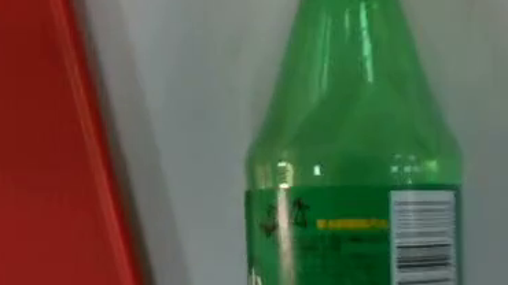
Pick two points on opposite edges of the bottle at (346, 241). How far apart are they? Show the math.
Real size ~ 5.8 cm
Opposite edges: (249, 243), (459, 239)
Apparent size = sqrt((459 - 249)**2 + (243 - 239)**2) = 210 px
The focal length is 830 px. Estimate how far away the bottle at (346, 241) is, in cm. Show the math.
Depth = focal length * real size / apparent size = 830 * 5.8 / 210 = 22.9 cm
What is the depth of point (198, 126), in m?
0.280
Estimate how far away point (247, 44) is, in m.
0.277
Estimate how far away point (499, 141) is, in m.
0.262
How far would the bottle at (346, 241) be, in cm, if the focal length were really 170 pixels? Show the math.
Depth = focal length * real size / apparent size = 170 * 5.8 / 210 = 4.7 cm
